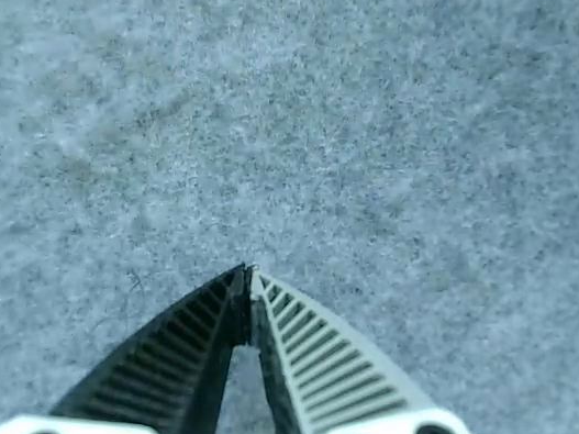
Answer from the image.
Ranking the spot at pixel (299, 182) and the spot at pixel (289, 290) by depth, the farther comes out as the spot at pixel (299, 182).
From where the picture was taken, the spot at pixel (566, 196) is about 14.0cm away.
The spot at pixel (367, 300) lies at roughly 14.0cm from the camera.
